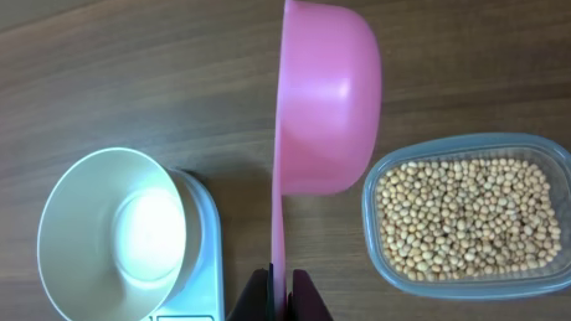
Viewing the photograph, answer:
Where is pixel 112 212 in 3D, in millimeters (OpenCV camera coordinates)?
(-191, 57, 443)

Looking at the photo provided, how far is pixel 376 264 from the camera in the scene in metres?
0.321

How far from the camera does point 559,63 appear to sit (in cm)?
37.1

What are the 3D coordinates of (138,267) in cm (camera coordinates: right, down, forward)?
(-15.7, 11.3, 43.2)

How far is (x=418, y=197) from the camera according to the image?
0.328m

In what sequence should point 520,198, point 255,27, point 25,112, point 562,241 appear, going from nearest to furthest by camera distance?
point 562,241, point 520,198, point 255,27, point 25,112

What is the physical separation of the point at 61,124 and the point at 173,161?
0.193 m

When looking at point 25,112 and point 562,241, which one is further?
point 25,112

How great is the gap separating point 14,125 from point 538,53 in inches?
26.27

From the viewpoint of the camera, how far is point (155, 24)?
1.724ft

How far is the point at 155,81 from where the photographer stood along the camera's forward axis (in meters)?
0.510

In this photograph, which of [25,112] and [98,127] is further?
[25,112]

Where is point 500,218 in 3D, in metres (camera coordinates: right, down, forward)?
(0.175, 0.047, 0.330)

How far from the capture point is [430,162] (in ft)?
1.103

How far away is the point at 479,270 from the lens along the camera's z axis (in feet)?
1.036

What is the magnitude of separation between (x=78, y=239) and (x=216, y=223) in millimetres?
145

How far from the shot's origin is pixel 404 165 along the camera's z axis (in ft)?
1.097

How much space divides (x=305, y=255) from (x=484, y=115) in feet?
0.729

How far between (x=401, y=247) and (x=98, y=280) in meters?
0.307

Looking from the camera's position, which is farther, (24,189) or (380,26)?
(24,189)

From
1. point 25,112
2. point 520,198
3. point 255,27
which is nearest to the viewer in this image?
point 520,198

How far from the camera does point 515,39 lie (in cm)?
38.6

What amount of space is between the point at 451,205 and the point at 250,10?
0.322 metres
